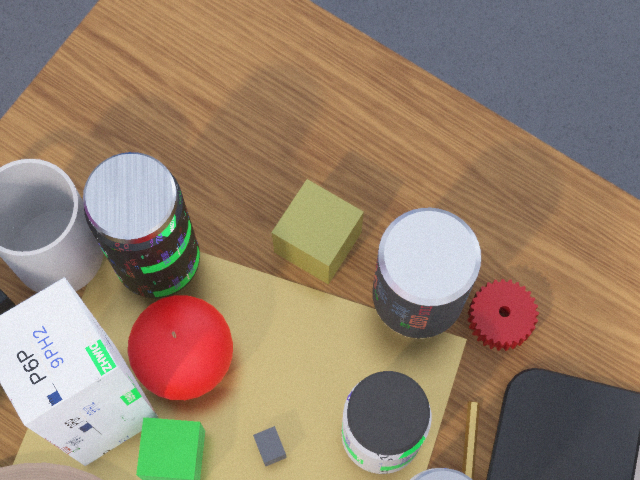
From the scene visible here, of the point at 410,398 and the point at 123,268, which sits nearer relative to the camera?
the point at 410,398

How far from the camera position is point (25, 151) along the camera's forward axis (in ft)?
3.282

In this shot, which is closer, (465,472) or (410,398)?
(410,398)

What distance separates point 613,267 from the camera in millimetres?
969

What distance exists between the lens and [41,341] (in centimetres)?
74.4

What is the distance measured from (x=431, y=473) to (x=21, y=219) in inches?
15.64

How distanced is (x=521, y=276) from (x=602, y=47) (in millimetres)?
984

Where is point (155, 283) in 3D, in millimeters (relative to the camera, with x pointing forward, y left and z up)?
(914, 126, -33)

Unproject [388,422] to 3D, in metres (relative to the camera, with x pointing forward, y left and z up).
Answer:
(0.824, -0.047, -0.126)

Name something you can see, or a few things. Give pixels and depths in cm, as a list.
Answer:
- gear (508, 305): 93.7 cm
- block (317, 231): 92.4 cm

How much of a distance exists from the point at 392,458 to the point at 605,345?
0.726 feet

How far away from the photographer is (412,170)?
3.265 ft

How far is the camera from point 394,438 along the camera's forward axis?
2.691ft

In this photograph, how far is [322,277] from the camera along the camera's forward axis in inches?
37.62

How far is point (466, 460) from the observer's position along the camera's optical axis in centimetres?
91.4

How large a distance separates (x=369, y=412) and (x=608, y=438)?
0.211 metres

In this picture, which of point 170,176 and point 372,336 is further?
point 372,336

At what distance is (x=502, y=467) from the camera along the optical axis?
910mm
